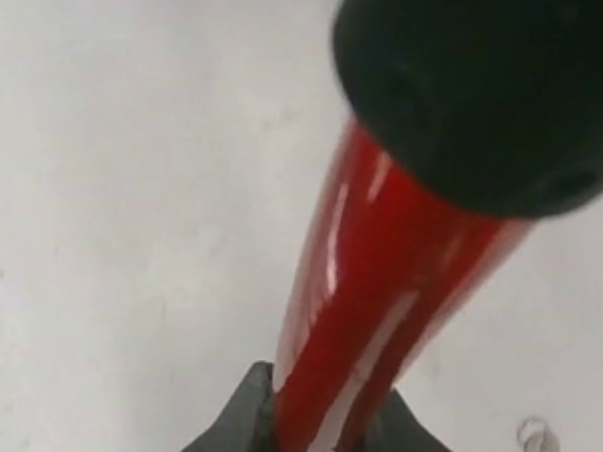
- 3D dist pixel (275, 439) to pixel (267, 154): 12.2 inches
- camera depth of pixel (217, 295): 15.5 inches
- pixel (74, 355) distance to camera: 15.1 inches
